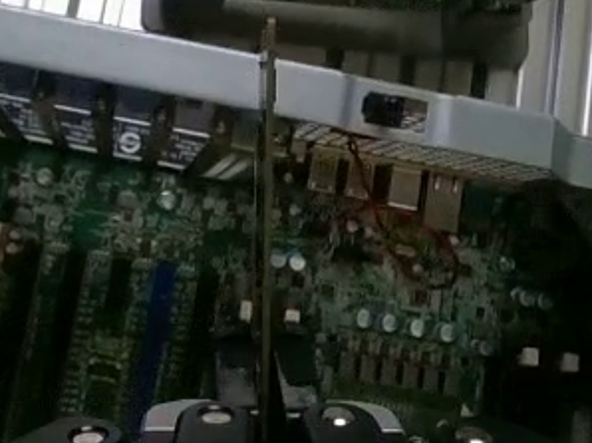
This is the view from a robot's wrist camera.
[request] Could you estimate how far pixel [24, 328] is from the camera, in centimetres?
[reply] Approximately 34.3 centimetres.
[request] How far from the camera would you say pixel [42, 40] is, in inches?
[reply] It's 8.2 inches away.
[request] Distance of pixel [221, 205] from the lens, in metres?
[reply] Somewhere near 0.372 metres.
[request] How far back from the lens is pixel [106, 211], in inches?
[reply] That's 14.1 inches.
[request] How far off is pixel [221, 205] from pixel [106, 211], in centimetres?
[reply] approx 5.4 centimetres
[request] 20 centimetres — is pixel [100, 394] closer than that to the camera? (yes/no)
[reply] no
